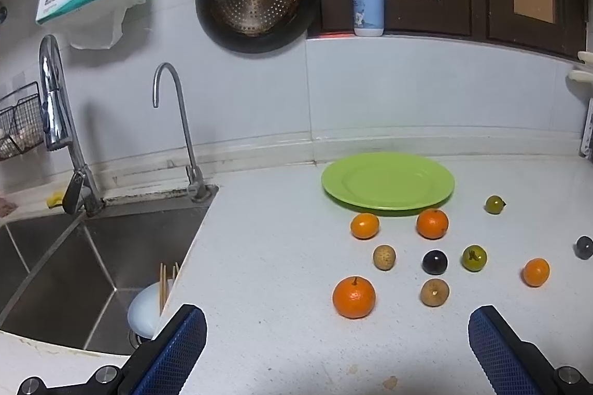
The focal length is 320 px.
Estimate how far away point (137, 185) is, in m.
0.606
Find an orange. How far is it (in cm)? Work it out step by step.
Position in the image: (354, 296)
Edge pixels: (332, 297), (375, 297)
Apparent size = 375 − 332 = 43 px
Real size ≈ 3.9 cm
Distance = focal length × real size / apparent size = 320 × 3.9 / 43 = 29.0 cm
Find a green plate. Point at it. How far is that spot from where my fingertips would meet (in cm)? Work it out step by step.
Where the fingertips would meet: at (336, 299), depth ≈ 13.1 cm
Green plate: at (385, 182), depth ≈ 53.3 cm
Forward = object depth − fingertip depth = 53.3 − 13.1 = 40.2 cm
Right of the fingertips ≈ 8.3 cm
Down from the fingertips ≈ -9.2 cm
Distance = √(forward² + right² + down²) = √(40.2² + 8.3² + (-9.2)²) = 42.1 cm
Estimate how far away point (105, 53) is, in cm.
46.7
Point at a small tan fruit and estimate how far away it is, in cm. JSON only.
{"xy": [385, 254], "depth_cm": 34.3}
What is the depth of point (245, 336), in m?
0.275
